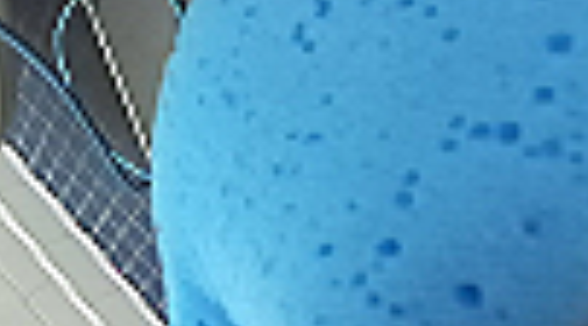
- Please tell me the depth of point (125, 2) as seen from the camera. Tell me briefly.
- About 437 mm.
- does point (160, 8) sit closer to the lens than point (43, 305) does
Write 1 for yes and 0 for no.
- 1
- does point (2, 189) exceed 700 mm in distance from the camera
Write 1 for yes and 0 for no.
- 1
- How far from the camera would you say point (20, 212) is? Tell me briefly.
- It's 985 mm away.
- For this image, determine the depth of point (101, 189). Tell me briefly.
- Maybe 949 mm.
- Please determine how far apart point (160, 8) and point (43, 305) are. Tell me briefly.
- Around 712 mm.
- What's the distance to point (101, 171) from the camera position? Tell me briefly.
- It's about 941 mm away.
